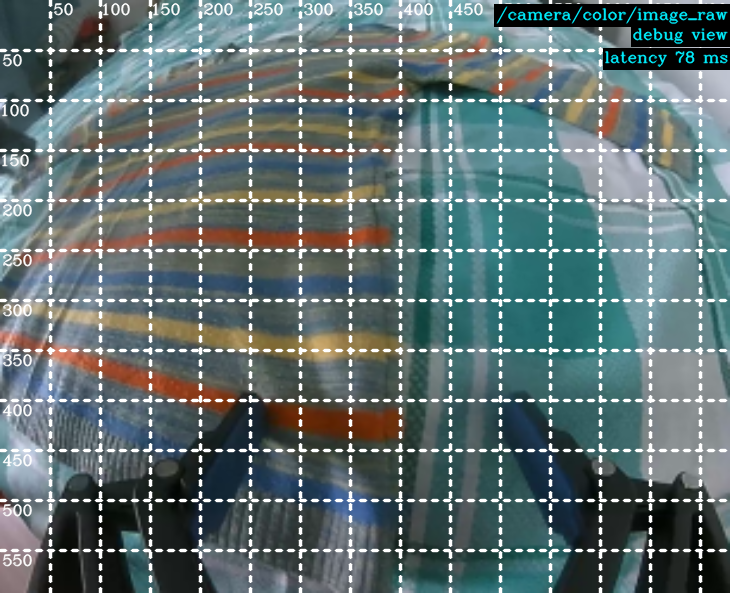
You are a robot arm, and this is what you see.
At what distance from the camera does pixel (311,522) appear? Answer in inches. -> Around 3.9in.
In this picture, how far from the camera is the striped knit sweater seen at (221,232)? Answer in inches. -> Around 6.6in.
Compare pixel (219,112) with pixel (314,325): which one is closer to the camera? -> Pixel (314,325).
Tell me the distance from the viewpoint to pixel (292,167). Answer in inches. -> Around 7.5in.
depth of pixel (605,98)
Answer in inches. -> Around 8.5in.
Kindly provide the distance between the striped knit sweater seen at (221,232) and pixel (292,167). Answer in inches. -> Around 2.3in.
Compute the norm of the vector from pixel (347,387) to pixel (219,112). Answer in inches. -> Around 10.5in.
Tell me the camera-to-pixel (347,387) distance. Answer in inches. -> Around 4.7in.
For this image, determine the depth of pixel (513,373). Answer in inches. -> Around 4.6in.
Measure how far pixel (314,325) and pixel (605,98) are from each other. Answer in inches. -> Around 12.2in.
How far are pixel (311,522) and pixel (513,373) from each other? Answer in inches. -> Around 3.5in.
